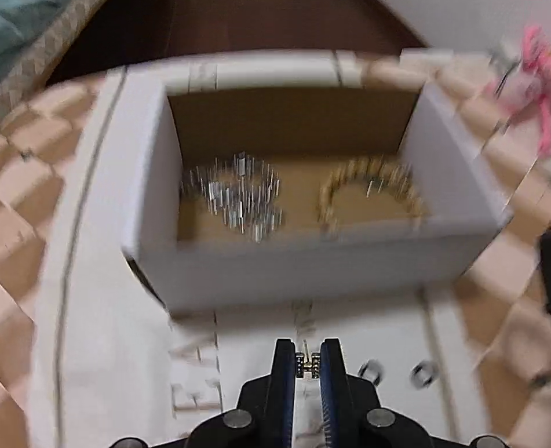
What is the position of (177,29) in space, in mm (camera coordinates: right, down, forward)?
(-446, -866, 1367)

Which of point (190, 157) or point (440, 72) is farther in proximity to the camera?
point (440, 72)

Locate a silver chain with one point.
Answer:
(233, 199)

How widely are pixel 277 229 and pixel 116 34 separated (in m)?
1.633

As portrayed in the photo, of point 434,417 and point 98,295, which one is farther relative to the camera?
point 98,295

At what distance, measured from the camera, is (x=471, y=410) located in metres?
0.163

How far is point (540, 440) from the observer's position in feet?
0.479

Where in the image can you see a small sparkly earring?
(308, 364)

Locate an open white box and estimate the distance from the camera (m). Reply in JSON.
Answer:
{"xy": [302, 262], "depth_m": 0.160}

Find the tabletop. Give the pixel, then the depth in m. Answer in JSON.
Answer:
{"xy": [13, 280], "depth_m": 0.203}

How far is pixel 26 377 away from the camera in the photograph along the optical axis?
16.6 cm

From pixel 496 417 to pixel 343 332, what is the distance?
11.2 centimetres

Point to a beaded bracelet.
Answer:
(372, 193)

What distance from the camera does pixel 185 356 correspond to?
0.183 meters

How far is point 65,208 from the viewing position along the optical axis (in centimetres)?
23.9

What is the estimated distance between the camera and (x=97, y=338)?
185 mm

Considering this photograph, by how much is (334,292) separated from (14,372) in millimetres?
212

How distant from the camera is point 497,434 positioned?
0.496 feet

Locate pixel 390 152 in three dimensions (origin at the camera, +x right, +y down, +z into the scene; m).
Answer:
(0.090, -0.059, 0.270)

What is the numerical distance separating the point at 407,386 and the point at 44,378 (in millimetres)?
216

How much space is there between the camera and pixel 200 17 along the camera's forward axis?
144.1 cm

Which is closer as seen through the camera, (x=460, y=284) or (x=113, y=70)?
(x=460, y=284)
